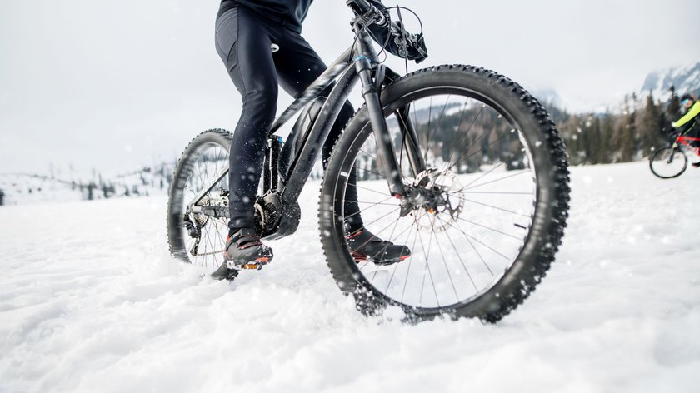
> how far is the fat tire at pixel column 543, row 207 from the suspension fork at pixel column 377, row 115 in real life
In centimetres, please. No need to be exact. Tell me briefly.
That's roughly 54 centimeters.
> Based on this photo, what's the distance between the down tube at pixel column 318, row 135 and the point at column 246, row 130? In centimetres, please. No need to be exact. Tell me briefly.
About 28 centimeters, straight-line.
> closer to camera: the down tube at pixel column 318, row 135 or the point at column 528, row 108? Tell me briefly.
Looks like the point at column 528, row 108.
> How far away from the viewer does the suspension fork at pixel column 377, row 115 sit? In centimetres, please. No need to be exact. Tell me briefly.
Approximately 119 centimeters.
